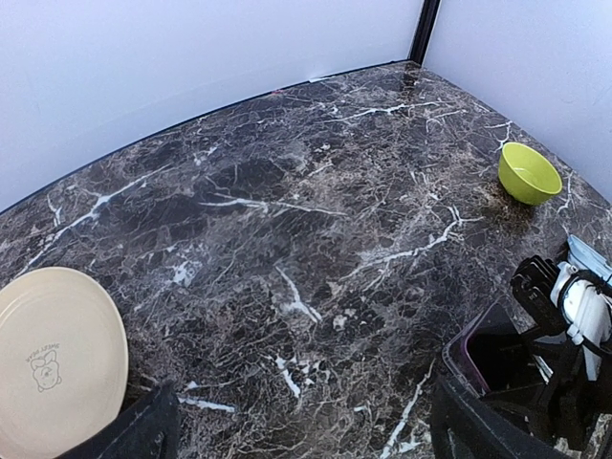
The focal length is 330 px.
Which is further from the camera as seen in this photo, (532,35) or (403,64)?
(403,64)

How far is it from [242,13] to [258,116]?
0.170 m

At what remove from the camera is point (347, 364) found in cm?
26.8

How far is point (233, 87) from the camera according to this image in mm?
516

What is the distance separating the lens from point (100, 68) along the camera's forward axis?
0.347m

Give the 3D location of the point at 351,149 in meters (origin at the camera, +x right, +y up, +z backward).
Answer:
(0.075, 0.115, -0.453)

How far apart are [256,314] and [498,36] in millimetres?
774

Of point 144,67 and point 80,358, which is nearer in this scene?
point 80,358

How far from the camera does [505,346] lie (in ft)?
0.839

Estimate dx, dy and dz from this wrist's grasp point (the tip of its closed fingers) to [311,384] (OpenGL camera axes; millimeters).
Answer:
(9, -75, -163)

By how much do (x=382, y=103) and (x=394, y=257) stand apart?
0.332 meters

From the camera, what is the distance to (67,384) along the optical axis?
0.222 m

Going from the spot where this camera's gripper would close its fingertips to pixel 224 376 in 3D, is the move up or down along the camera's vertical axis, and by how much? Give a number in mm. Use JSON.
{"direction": "down", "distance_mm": 68}

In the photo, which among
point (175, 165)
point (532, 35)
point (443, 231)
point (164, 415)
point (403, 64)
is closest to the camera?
point (164, 415)

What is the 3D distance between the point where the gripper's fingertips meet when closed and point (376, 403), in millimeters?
191

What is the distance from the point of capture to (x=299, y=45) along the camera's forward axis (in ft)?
1.764

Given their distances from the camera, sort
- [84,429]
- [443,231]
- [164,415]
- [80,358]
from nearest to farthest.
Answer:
[164,415]
[84,429]
[80,358]
[443,231]

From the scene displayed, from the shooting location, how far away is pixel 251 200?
0.379 m

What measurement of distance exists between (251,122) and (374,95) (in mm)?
248

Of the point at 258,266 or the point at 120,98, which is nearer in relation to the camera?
the point at 258,266

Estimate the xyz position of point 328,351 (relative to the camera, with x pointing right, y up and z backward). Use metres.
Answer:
(0.027, -0.106, -0.275)

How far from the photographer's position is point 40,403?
0.206 meters

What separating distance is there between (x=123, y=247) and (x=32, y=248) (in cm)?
13.5

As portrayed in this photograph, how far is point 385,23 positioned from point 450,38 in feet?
0.631

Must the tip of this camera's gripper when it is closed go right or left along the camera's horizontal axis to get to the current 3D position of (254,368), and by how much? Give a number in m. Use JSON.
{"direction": "left", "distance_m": 0.039}

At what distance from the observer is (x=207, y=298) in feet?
0.976

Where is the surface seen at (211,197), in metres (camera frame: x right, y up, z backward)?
(-0.102, 0.039, -0.377)
